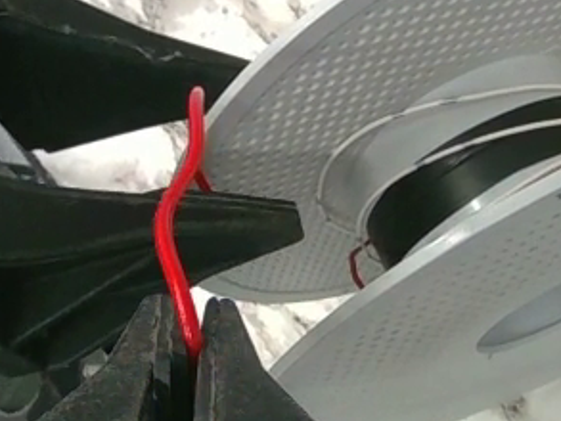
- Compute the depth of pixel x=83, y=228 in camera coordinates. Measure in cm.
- 17.6 centimetres
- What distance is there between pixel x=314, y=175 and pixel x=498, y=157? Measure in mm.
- 49 millimetres
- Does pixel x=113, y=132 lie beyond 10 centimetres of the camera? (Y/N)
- Y
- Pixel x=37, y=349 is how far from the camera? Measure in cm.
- 20.9 centimetres
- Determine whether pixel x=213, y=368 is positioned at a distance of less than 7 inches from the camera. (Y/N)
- Y
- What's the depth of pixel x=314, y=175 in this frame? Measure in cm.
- 23.1 centimetres
